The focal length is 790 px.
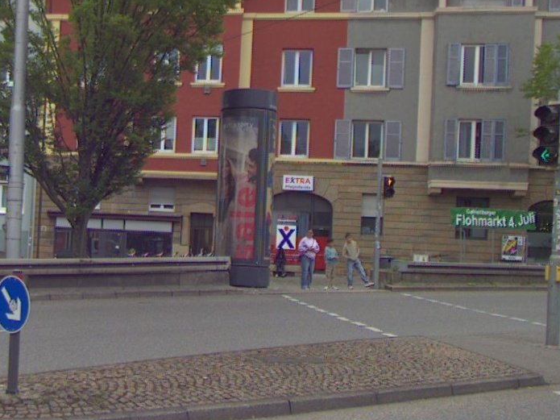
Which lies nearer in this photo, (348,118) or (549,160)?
(549,160)

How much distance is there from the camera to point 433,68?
38.2 metres

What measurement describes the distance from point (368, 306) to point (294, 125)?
23844 mm

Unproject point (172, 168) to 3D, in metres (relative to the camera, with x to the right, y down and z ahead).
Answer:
(-5.06, -1.86, 37.46)

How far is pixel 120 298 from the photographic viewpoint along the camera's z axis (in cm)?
1457

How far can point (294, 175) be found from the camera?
3836 cm

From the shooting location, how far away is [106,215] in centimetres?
3807

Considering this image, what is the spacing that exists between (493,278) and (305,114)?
15.8 m

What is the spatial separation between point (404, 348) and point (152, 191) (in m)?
30.3

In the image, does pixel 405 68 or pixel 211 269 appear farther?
pixel 405 68

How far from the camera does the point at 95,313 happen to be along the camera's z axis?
482 inches

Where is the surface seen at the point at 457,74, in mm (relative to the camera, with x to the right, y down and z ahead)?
(7562, -5774, 38298)

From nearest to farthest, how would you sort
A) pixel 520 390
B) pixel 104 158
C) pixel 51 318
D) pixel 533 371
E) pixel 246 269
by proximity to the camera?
pixel 520 390
pixel 533 371
pixel 51 318
pixel 104 158
pixel 246 269

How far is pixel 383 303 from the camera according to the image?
1683 cm

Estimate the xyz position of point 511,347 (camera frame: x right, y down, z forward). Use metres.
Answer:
(2.78, 1.66, 10.81)

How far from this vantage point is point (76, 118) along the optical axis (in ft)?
54.7

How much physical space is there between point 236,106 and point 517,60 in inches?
848

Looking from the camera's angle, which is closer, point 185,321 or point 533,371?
point 533,371

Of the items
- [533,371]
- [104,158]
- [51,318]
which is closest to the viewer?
[533,371]

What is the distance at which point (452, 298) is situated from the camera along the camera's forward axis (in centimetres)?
1892

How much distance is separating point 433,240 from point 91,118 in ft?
80.7

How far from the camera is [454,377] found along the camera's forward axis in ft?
26.4

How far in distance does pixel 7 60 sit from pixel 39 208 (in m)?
20.3
